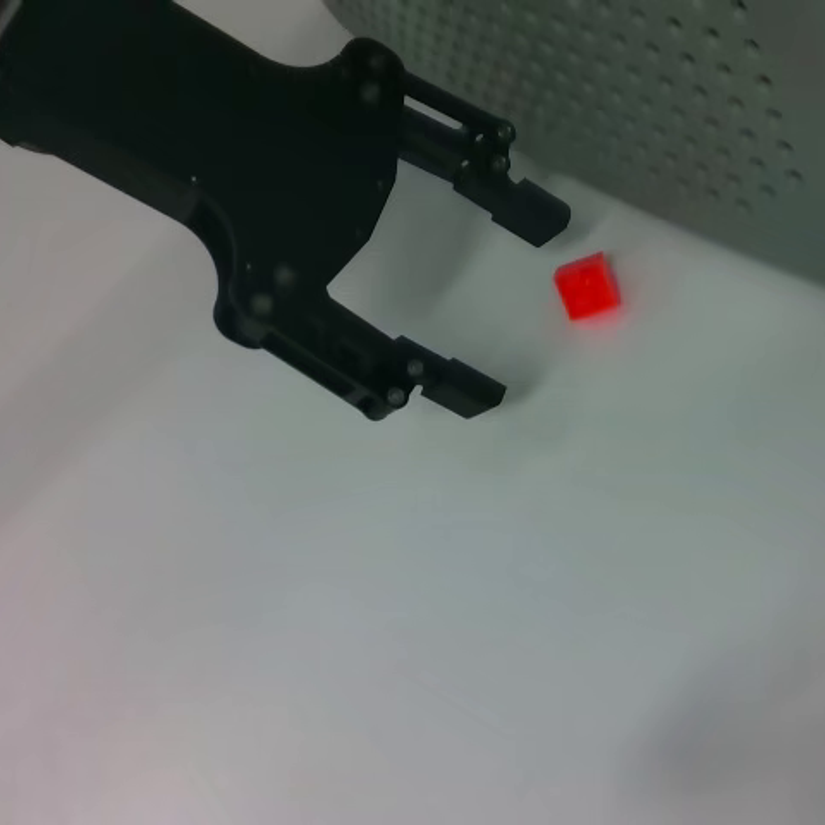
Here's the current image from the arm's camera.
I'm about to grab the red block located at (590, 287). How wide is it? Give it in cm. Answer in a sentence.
Measured across, the red block located at (590, 287) comes to 1.6 centimeters.
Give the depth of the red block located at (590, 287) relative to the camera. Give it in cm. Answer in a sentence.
Looking through the camera, the red block located at (590, 287) is about 31.6 centimeters away.
